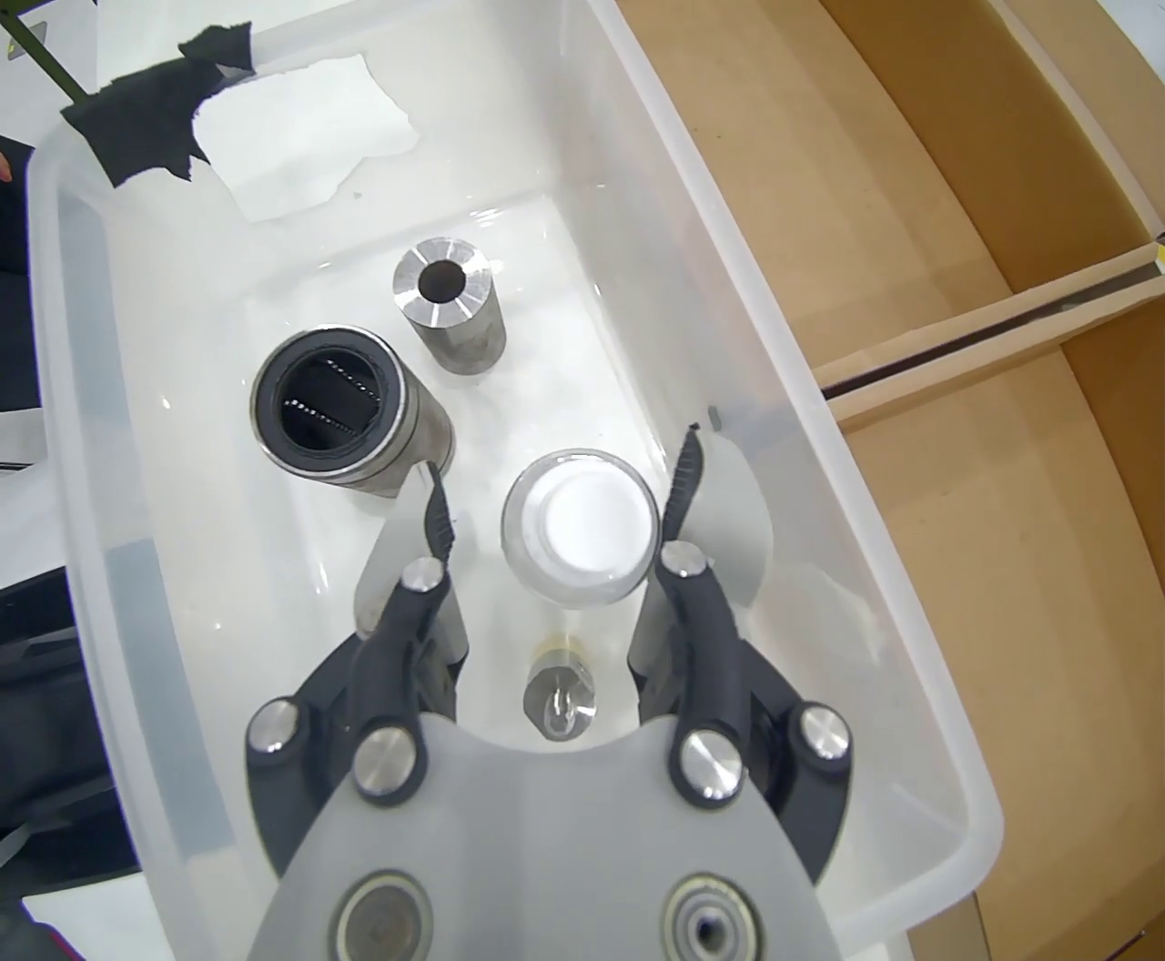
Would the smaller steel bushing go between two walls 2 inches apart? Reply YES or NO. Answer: YES
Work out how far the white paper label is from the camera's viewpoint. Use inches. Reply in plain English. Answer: Somewhere near 6.5 inches.
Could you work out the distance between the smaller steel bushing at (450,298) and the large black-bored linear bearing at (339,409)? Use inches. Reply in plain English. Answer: Just about 2.4 inches.
